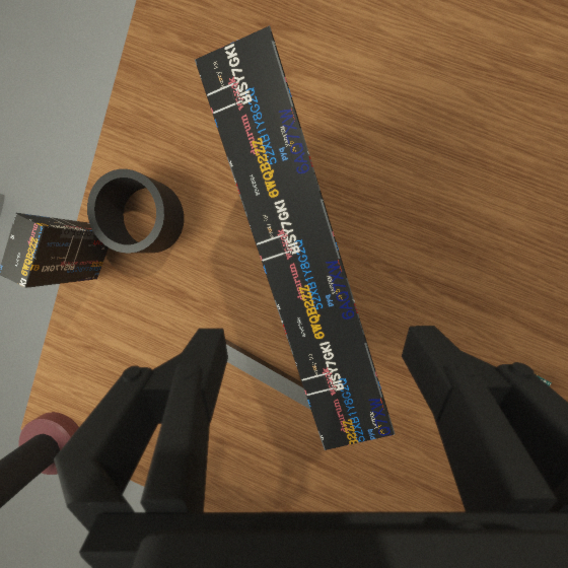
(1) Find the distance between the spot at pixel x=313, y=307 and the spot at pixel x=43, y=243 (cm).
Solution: 29.3
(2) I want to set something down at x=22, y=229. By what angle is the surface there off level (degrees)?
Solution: 0
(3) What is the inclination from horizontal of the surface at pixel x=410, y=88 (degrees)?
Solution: 0
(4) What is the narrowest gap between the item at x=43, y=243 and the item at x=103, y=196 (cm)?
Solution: 1.0
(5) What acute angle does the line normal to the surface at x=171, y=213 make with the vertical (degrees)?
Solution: 90
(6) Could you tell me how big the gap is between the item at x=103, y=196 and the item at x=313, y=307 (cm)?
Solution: 11.0
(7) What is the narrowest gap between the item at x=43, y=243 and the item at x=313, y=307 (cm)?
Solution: 21.4
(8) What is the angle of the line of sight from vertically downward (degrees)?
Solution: 9
